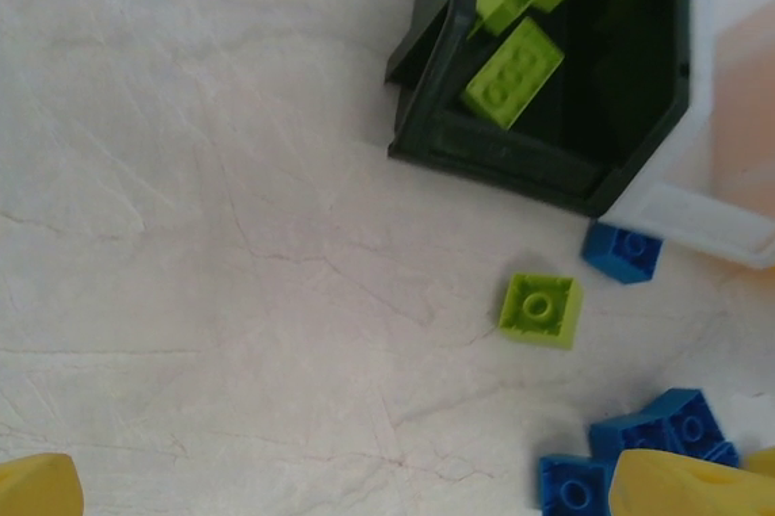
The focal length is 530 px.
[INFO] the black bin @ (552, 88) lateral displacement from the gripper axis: right: 124 mm
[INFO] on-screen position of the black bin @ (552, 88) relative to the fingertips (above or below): above
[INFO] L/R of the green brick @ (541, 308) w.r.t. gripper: right
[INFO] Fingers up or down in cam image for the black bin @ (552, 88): up
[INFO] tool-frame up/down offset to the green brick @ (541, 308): down: 57 mm
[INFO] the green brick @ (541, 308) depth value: 265 mm
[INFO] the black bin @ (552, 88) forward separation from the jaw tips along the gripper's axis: 258 mm
